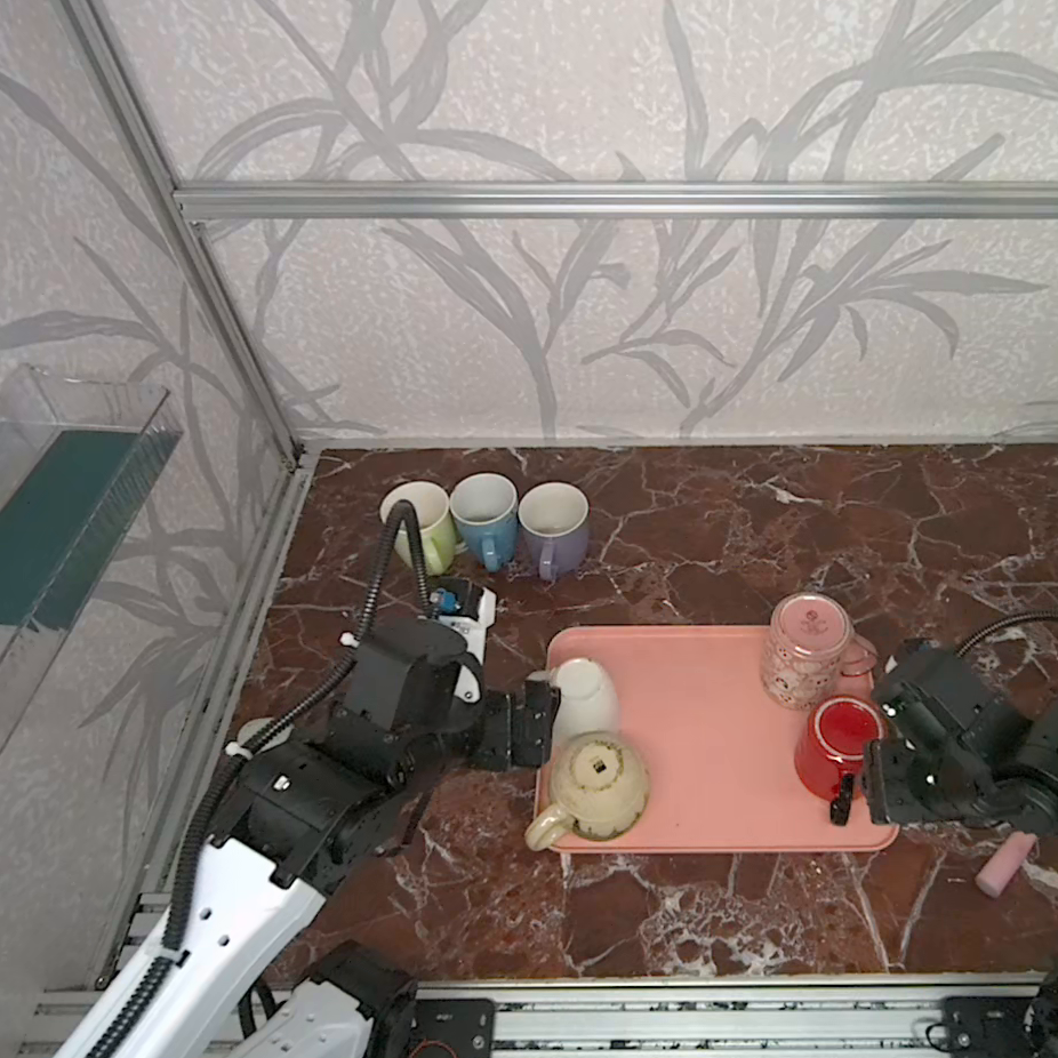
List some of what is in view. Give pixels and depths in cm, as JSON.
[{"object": "cream speckled squat mug", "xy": [601, 786], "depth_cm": 81.6}, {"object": "lavender ceramic mug", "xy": [556, 517], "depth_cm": 108.5}, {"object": "blue polka dot mug", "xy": [483, 504], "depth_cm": 107.7}]
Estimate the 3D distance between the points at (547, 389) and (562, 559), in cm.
27.9
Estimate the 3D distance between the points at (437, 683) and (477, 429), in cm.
77.7
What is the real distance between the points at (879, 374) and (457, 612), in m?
0.784
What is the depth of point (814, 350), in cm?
117.0
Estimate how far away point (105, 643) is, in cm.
88.5
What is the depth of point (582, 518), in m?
1.046
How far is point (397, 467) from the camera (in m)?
1.226
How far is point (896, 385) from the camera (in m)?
1.216
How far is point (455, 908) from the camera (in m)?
0.834
